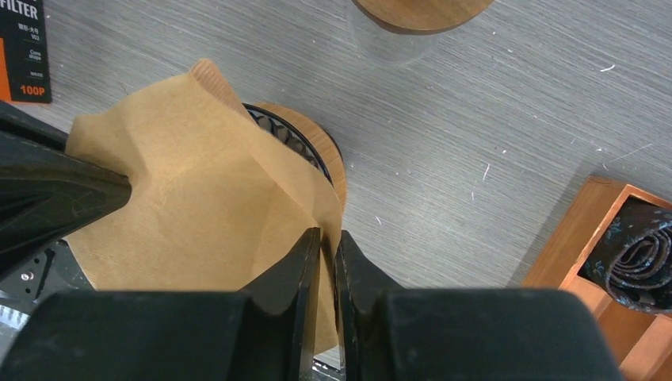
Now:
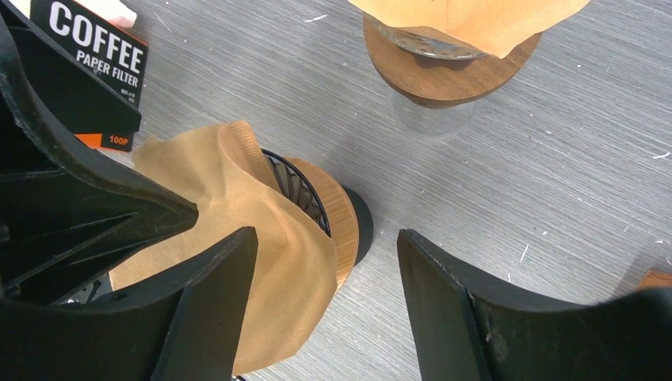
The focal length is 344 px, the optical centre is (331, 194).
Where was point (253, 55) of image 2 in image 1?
out of view
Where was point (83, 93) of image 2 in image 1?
moved
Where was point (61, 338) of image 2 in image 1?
on the gripper
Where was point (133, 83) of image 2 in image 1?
[32, 14]
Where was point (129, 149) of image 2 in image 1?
[49, 100]
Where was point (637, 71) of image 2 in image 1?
out of view
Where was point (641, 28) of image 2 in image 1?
out of view
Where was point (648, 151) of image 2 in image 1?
[597, 64]
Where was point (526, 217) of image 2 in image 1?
[488, 138]
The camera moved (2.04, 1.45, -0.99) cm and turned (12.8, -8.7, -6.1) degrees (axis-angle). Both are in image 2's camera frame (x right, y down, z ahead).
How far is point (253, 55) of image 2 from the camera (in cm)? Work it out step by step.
In image 1: out of view, so can't triangulate
Depth by eye ≈ 37.9 cm
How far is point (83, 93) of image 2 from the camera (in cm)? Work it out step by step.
In image 1: it moved, so can't triangulate
Depth by eye ≈ 16.4 cm
